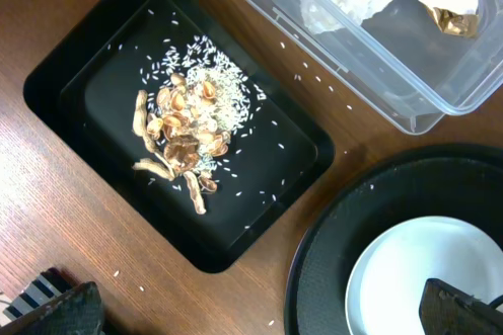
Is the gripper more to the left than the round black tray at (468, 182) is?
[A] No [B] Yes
B
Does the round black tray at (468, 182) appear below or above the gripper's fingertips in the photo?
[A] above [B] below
A
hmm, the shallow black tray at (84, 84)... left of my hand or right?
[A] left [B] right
A
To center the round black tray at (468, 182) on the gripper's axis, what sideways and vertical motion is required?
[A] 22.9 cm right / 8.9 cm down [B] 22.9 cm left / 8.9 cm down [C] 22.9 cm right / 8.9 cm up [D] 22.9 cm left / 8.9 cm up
A
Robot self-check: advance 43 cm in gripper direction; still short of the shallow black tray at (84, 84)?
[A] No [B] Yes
A
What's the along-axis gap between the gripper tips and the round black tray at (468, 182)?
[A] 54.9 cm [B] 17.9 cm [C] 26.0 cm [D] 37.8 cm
C
